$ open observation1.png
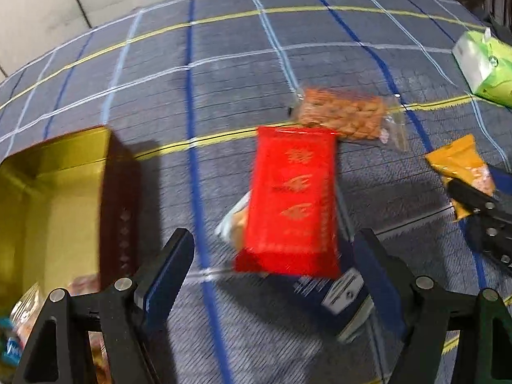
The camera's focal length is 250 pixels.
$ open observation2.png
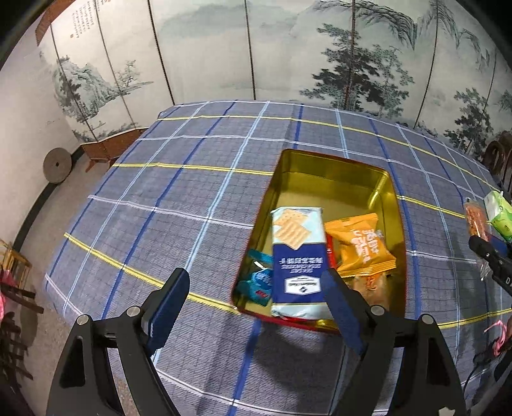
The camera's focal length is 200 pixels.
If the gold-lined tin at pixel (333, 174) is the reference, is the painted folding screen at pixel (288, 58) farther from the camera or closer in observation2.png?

Farther

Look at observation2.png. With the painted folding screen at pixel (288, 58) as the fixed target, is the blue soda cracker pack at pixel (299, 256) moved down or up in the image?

Up

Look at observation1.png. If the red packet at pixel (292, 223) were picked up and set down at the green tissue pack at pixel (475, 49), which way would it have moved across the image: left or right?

Right

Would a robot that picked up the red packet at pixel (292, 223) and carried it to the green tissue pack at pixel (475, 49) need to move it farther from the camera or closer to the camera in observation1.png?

Farther

